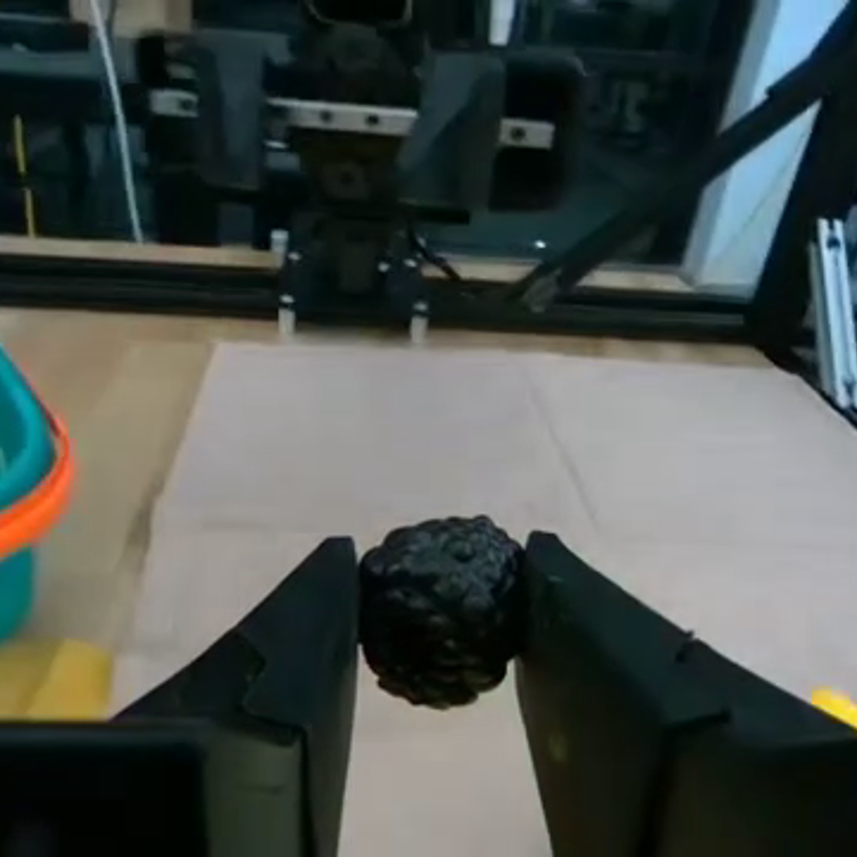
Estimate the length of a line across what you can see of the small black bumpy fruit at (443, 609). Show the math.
True span ≈ 2.4 cm
Edge pixels: (443, 520), (443, 708)
Apparent span = 708 − 520 = 188 px
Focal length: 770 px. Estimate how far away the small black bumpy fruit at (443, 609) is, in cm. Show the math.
Depth = focal length × true span ÷ apparent span = 770 × 2.4 ÷ 188 = 9.8 cm
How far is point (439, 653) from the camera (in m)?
0.094
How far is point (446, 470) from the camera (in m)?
0.456
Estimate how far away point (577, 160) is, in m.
0.318
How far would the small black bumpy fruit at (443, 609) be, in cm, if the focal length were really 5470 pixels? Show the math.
Depth = focal length × true span ÷ apparent span = 5470 × 2.4 ÷ 188 = 69.8 cm
